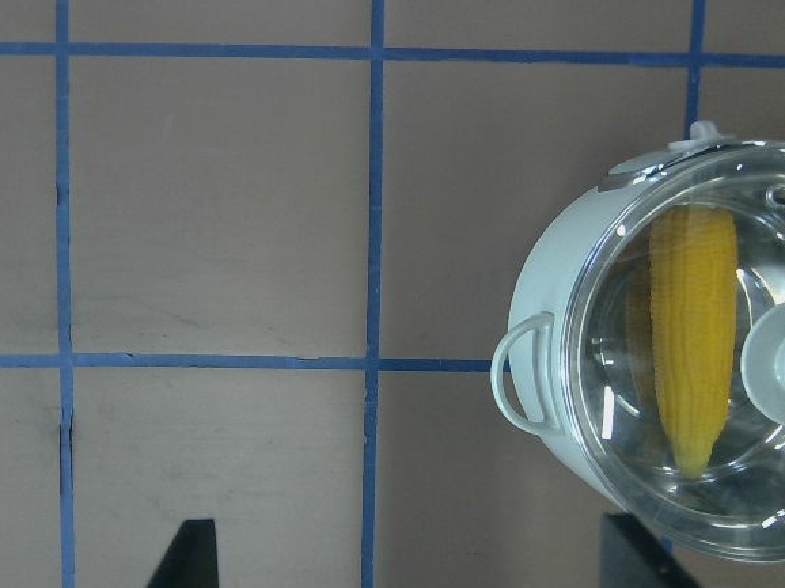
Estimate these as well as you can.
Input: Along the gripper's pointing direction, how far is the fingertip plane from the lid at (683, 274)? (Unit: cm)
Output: 24cm
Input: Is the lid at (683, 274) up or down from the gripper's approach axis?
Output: up
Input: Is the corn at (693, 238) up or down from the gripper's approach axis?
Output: up
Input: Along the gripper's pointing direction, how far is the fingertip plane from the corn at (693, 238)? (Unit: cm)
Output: 24cm
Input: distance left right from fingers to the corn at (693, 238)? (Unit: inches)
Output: 8in right
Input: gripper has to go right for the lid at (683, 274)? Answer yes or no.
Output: yes
